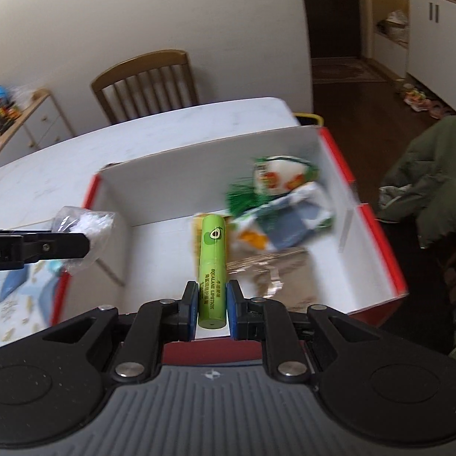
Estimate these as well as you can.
* **the green lip balm tube near x=212, y=267 vs the green coat near x=451, y=196 farther:** The green coat
* **Euclidean the green lip balm tube near x=212, y=267–the green coat near x=451, y=196:** 580 millimetres
* **the green lip balm tube near x=212, y=267 width across:** 14 millimetres
